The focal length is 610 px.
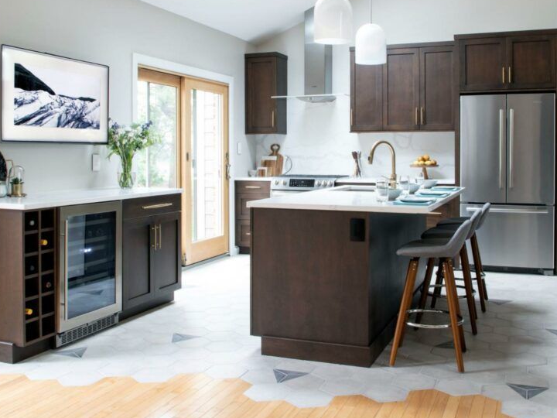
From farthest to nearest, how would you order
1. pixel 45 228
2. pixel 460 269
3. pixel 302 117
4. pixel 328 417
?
pixel 302 117, pixel 460 269, pixel 45 228, pixel 328 417

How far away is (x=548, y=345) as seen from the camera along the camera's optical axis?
3629mm

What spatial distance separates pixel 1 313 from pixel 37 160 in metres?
1.17

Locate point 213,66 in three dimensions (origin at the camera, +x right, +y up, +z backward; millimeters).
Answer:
(-677, 1494, -6444)

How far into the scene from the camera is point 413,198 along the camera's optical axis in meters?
3.59

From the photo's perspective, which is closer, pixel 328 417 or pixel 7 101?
pixel 328 417

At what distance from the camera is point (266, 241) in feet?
11.5

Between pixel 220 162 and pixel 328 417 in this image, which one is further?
pixel 220 162

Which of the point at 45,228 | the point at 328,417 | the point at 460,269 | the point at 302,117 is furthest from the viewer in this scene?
the point at 302,117

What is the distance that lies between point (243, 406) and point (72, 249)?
1.58 meters

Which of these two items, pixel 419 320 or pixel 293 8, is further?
pixel 293 8

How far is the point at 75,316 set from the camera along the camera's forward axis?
380cm

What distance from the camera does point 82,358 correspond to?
3555mm

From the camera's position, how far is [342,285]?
3341 mm

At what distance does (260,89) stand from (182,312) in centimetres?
341

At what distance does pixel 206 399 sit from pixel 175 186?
3.44 meters

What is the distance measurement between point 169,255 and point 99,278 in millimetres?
791

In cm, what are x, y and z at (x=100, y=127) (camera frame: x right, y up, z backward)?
(-134, 62, -467)

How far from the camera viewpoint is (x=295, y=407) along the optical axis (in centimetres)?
279

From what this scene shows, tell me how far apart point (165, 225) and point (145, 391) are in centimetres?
181

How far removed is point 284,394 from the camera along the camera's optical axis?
9.67 feet

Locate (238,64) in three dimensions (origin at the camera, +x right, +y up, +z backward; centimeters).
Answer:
(-45, 165, -700)

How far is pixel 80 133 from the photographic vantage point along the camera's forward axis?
14.7 feet
